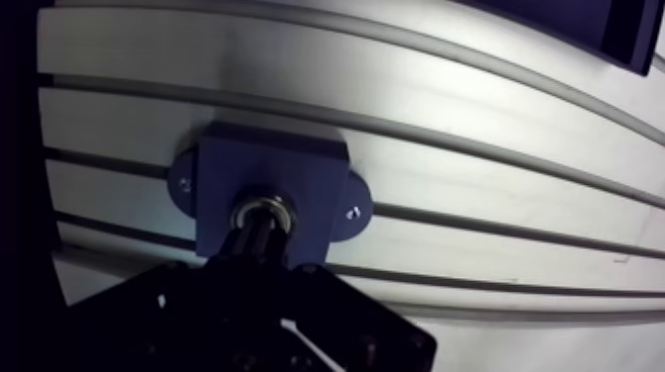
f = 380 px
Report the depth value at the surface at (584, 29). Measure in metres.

0.164 metres.

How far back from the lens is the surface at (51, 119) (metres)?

0.190 metres.

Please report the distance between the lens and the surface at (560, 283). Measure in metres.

0.264 metres.

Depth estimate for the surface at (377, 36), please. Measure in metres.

0.182 metres.

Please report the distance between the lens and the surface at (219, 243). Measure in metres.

0.204 metres.

